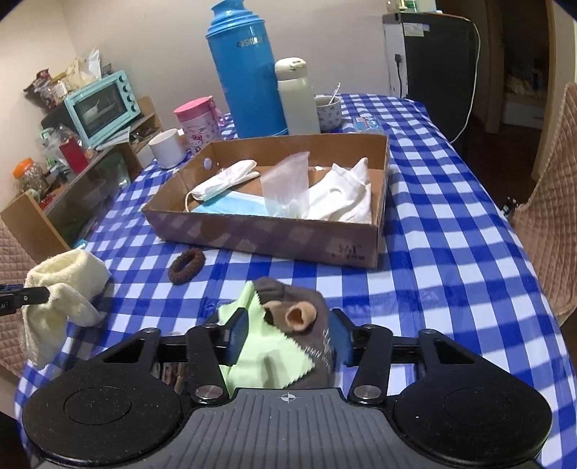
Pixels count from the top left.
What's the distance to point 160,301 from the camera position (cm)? Close to 32.2 centimetres.
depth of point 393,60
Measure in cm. 83.6 centimetres.
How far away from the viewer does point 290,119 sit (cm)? Around 50.9 centimetres.
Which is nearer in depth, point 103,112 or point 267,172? Should be point 267,172.
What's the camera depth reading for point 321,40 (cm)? Maybe 92.3 centimetres.
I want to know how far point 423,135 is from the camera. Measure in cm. Roughly 48.8 centimetres.
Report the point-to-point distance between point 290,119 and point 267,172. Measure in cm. My estimate is 15.2 centimetres.
